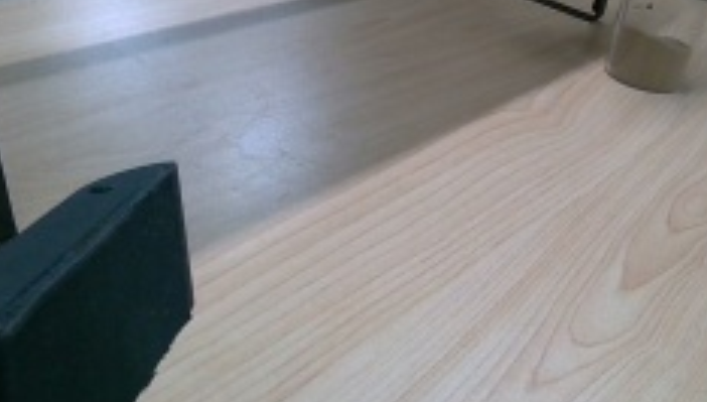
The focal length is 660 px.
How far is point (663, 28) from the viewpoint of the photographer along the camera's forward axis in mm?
459

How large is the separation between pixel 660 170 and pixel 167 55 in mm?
364

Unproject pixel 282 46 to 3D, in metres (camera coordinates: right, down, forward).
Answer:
(-0.057, -0.126, 0.534)

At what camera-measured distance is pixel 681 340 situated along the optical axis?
0.29 m

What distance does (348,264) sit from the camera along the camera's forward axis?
0.32 meters

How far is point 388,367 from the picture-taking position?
27.4cm

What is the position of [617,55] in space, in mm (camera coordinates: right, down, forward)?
(211, -116, 498)

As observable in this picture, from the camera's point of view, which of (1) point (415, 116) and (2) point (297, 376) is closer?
(2) point (297, 376)

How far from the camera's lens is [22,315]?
0.06m

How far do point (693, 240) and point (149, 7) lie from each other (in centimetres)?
47.8

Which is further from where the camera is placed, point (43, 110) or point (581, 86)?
point (581, 86)

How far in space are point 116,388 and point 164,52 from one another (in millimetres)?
467

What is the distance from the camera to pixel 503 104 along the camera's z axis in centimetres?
47.0

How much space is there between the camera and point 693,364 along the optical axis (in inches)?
10.85

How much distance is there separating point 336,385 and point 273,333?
0.04m

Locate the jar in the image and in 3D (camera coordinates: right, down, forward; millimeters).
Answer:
(666, 4), at (229, -143, 449)

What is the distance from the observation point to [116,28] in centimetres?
54.5

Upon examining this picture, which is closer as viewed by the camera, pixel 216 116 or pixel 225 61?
pixel 216 116
